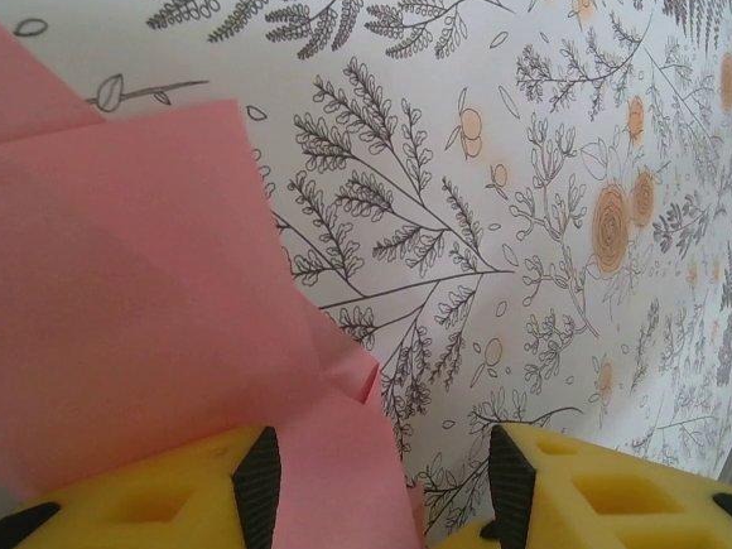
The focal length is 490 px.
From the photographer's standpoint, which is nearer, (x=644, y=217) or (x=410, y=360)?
(x=410, y=360)

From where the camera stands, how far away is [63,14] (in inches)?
2.81

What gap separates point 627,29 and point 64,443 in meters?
0.247

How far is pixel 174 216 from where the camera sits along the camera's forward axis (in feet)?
0.272

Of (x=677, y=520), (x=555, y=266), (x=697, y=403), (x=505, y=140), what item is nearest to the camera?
(x=677, y=520)

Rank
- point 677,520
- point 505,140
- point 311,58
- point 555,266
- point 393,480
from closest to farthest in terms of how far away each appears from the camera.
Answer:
point 677,520 → point 311,58 → point 393,480 → point 505,140 → point 555,266

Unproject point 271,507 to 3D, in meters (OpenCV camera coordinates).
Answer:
(-0.017, 0.042, 0.090)

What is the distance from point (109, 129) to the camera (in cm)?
7.5

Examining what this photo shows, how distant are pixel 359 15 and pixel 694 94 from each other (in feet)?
0.868

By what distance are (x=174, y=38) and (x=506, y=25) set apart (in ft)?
0.345

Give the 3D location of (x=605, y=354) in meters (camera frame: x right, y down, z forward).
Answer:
(0.106, 0.035, 0.215)

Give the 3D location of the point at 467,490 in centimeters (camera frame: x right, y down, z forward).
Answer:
(3.1, 6.6, 15.1)

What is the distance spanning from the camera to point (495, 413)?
0.518ft

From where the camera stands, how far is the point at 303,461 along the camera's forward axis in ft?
0.353

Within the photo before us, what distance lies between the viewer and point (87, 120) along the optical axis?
0.074 m

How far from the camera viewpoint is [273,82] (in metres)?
0.095

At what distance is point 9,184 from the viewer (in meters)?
0.068

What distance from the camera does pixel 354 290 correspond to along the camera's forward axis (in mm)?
113

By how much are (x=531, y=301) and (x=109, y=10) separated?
5.65 inches

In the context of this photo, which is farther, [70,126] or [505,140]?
[505,140]

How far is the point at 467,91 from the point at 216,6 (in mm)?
74

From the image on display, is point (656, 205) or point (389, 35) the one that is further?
point (656, 205)
